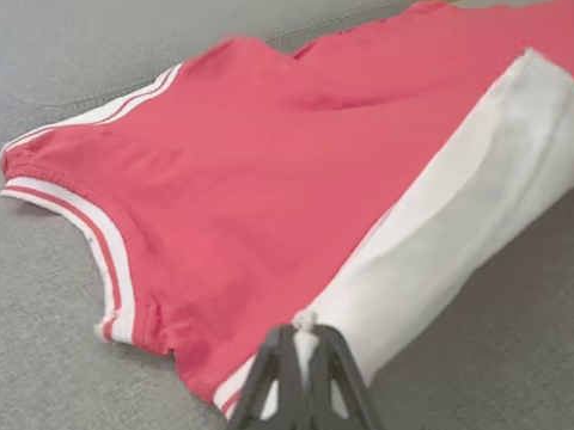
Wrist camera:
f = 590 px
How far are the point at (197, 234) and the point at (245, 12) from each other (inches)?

19.3 in

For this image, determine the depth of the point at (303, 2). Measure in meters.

0.725 m

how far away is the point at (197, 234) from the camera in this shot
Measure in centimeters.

27.3 cm

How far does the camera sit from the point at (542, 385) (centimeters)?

20.4 cm

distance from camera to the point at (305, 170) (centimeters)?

29.7 cm

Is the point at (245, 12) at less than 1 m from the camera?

Yes

